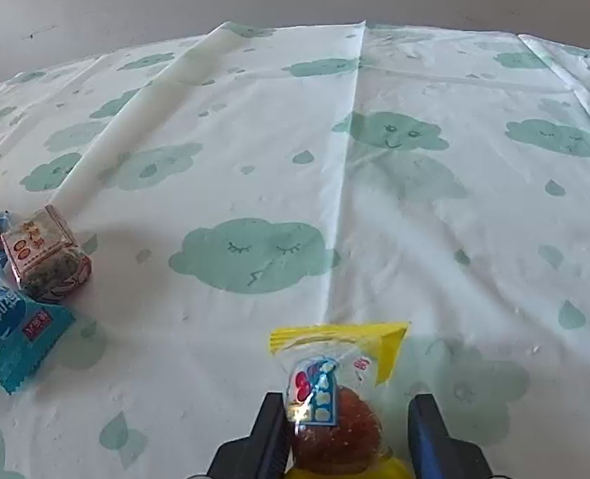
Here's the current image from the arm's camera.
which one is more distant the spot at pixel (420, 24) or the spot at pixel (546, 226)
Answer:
The spot at pixel (420, 24).
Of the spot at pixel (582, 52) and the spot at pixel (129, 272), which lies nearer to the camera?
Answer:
The spot at pixel (129, 272).
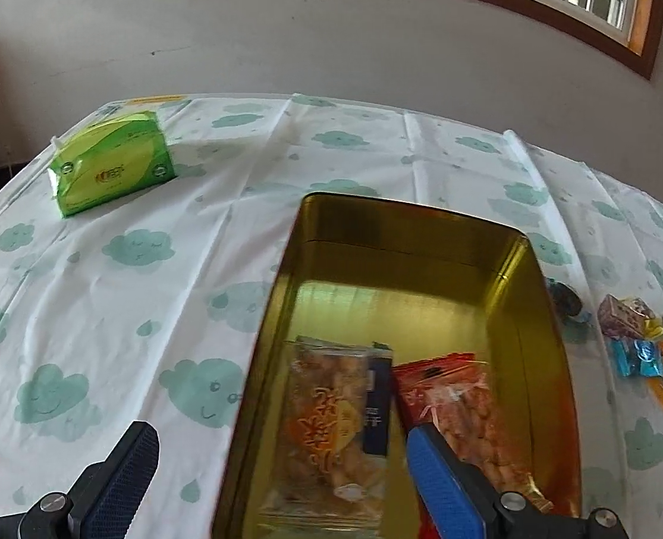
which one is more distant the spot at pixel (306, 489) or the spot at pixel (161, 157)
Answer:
The spot at pixel (161, 157).
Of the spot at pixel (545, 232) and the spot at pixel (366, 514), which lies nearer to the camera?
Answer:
The spot at pixel (366, 514).
